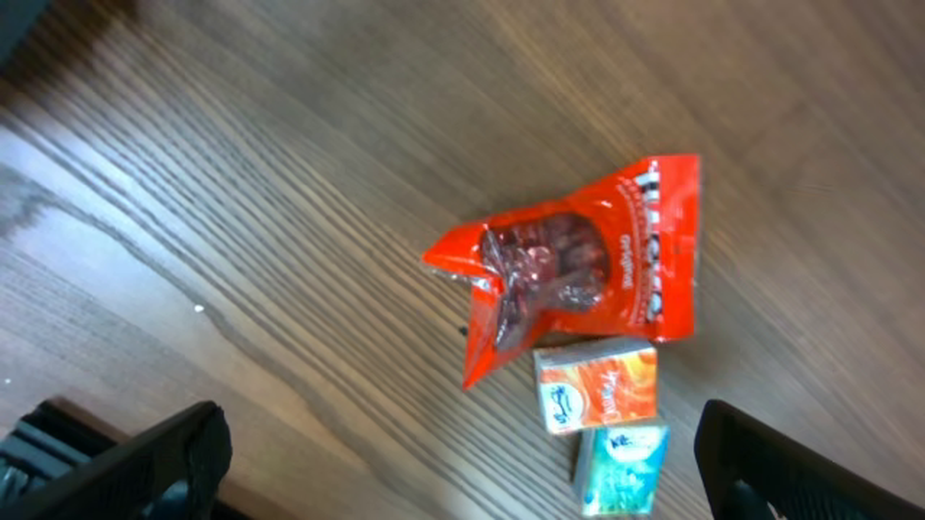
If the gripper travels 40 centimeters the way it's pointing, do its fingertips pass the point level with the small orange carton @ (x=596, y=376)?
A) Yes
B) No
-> A) Yes
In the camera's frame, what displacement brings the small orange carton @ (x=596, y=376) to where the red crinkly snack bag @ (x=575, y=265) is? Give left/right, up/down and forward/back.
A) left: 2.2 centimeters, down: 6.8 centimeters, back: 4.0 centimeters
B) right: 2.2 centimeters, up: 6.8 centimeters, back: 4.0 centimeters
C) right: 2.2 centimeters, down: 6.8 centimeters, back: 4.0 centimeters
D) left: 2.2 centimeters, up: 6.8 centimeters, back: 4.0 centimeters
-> D) left: 2.2 centimeters, up: 6.8 centimeters, back: 4.0 centimeters
